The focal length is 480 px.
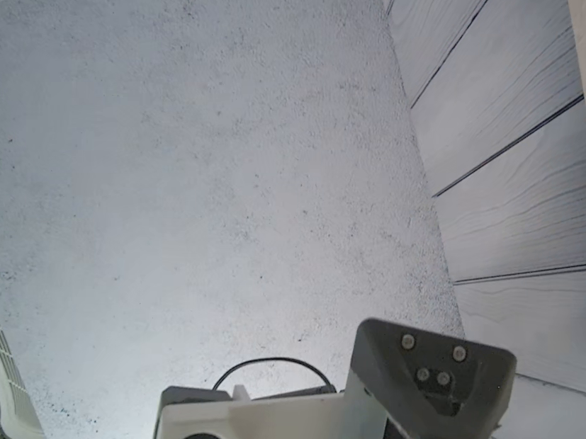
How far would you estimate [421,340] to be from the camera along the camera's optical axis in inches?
6.76

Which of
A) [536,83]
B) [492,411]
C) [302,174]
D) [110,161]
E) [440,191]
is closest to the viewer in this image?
[492,411]

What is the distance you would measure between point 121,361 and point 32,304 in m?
0.160

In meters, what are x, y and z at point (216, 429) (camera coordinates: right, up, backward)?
(-0.029, -0.078, -0.193)

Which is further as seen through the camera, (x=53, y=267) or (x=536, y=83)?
(x=53, y=267)

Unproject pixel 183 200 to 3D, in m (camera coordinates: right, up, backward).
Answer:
(-0.158, 0.022, -0.808)

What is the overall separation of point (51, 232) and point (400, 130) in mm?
565

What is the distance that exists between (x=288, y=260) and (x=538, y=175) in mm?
400

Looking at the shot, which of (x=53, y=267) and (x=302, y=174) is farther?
(x=53, y=267)

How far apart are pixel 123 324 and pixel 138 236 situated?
13.7 cm

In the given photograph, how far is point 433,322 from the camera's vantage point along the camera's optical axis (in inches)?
28.37

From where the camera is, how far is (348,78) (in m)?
0.745

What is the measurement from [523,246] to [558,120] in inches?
6.94

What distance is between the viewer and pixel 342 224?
754mm

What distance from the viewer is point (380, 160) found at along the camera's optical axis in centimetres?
73.8

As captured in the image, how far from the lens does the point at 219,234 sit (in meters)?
0.797

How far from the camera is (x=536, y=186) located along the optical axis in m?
0.642

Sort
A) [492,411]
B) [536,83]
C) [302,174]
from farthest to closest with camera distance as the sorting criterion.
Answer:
[302,174] > [536,83] > [492,411]

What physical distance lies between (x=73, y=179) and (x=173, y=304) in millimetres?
231

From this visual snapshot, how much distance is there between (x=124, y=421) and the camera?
0.844 metres

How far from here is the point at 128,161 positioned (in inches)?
32.46

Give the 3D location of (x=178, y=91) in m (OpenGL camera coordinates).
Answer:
(-0.158, 0.172, -0.804)

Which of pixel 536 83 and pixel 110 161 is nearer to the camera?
pixel 536 83
